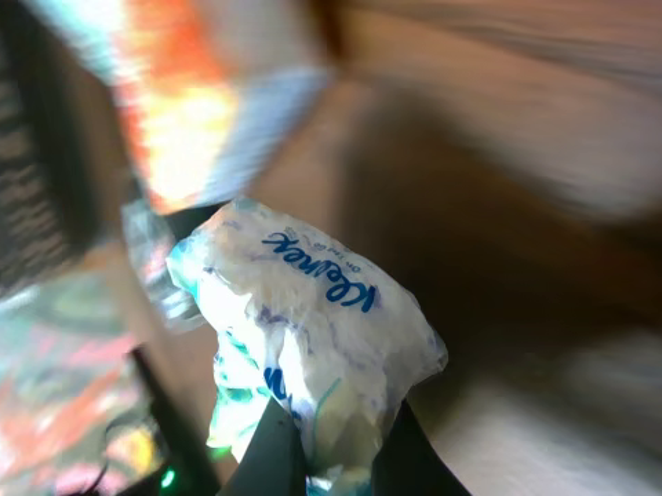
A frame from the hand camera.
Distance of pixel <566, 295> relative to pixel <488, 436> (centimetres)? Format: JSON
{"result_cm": 4.2}
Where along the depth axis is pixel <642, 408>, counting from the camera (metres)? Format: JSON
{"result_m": 0.068}
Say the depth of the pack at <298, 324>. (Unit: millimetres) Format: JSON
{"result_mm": 81}
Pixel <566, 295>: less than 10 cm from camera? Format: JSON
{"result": true}
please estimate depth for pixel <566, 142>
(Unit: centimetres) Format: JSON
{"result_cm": 6.5}
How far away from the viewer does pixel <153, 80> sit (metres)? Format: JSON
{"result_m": 0.103}
